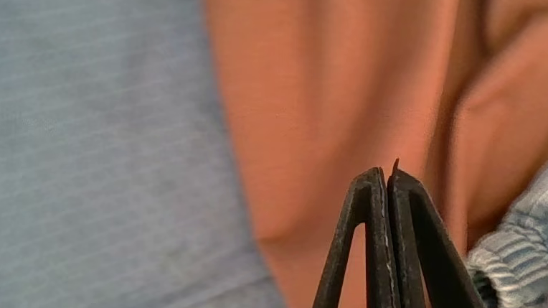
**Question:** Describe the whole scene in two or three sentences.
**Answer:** A black two-jawed gripper reaches in from the bottom edge over a rust-orange cloth with soft folds. A flat grey-blue fabric surface fills the left side, and a piece of textured grey and white fabric is partly in view at the lower right. Much of the background is slightly blurred.

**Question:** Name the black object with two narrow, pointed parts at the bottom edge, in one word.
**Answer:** Gripper

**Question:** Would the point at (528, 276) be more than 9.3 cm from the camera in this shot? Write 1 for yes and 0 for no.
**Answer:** 1

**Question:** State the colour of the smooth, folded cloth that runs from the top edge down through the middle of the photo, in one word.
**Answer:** Rust

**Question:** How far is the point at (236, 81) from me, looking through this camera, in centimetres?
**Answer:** Maybe 23.0 cm.

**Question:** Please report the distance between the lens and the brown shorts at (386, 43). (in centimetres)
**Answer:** I'd say 23.0 cm.

